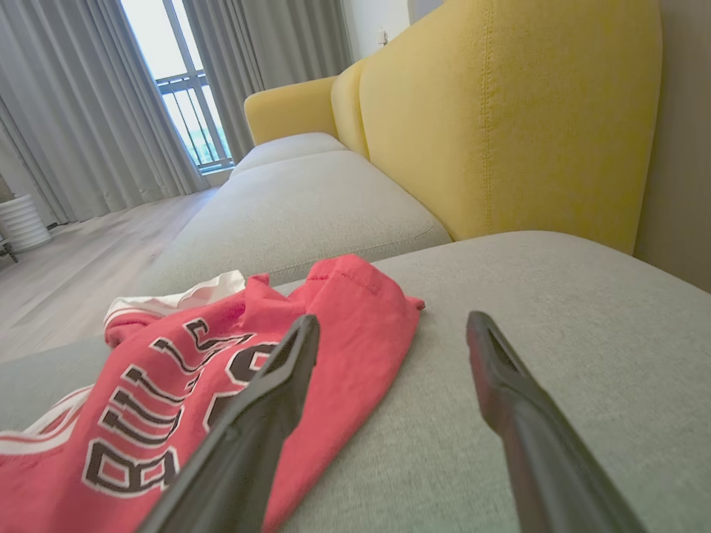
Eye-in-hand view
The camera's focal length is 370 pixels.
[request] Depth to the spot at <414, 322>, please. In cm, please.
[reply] 26.6
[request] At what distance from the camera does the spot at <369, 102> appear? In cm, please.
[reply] 126.8
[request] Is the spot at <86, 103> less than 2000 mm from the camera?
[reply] No
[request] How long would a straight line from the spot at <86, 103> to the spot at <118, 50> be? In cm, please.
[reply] 50.8
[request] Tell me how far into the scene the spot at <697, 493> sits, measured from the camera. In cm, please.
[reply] 13.6
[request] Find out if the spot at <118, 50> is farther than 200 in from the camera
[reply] No
